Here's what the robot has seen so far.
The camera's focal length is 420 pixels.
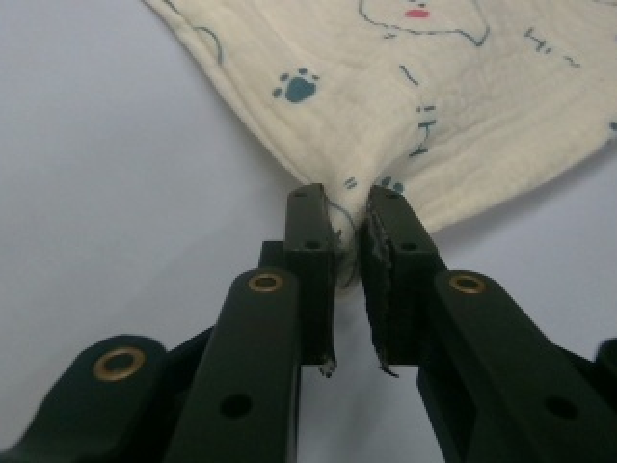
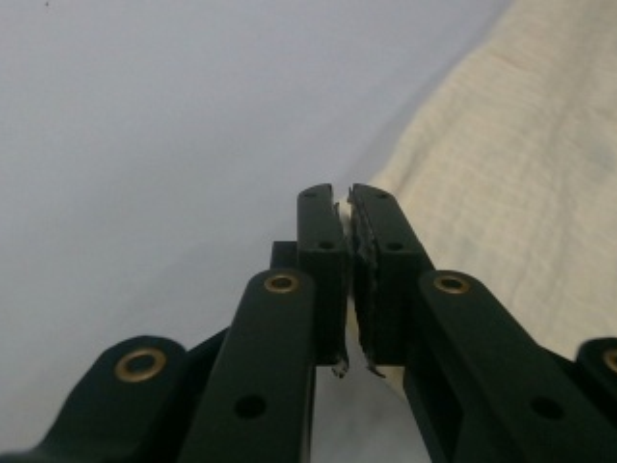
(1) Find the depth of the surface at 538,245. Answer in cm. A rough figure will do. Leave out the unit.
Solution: 14
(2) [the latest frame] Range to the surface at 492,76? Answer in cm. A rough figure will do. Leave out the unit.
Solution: 19
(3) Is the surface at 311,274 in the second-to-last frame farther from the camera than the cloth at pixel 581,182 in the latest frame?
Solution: No.
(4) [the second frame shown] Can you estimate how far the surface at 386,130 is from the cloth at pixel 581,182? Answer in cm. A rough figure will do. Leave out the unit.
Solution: 8
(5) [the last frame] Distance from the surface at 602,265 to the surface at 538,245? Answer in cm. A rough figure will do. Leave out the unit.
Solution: 3
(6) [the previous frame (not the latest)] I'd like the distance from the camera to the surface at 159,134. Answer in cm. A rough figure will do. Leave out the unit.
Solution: 14
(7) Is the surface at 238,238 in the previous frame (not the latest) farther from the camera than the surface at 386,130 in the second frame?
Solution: No.
